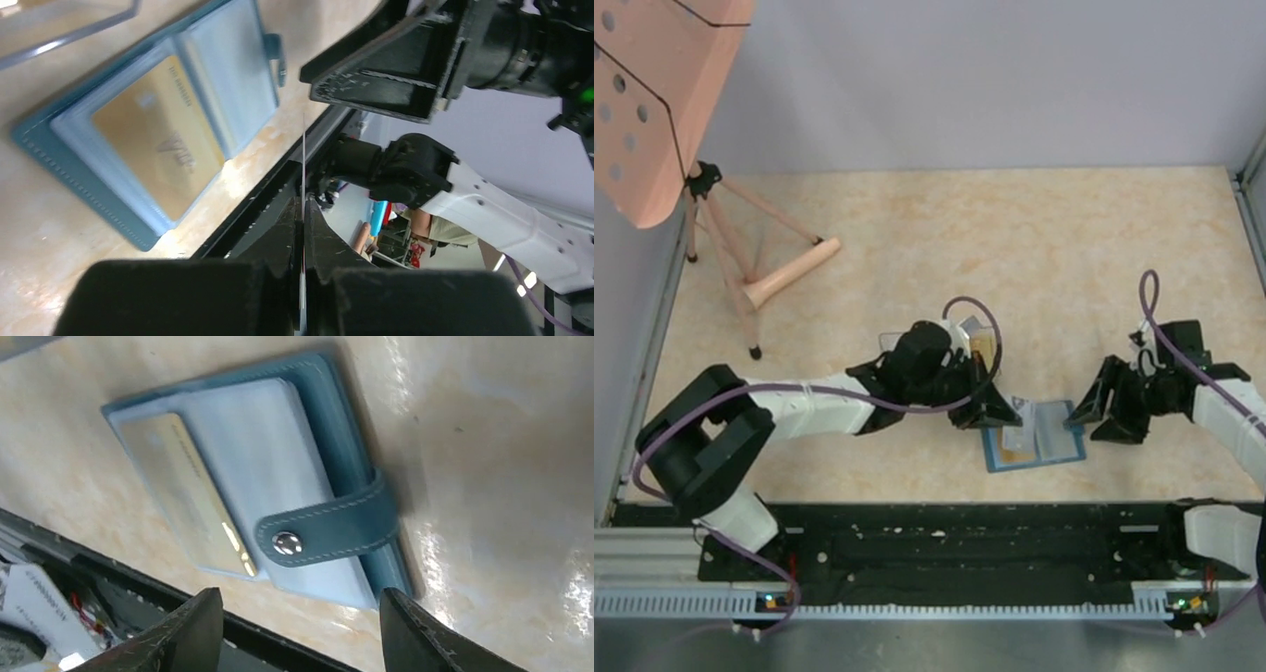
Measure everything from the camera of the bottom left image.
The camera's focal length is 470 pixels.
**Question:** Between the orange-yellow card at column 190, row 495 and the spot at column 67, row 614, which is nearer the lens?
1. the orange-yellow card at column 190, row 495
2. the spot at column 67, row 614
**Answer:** 2

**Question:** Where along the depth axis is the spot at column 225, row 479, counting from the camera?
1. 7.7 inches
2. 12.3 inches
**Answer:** 1

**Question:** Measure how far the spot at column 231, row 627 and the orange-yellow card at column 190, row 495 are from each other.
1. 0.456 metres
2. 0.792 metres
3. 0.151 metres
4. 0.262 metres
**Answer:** 3

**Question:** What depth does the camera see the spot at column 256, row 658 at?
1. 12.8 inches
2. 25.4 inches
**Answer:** 1

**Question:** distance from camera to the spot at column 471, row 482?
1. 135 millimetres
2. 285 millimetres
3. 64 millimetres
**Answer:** 1

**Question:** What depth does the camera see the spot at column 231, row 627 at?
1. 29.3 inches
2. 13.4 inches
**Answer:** 2

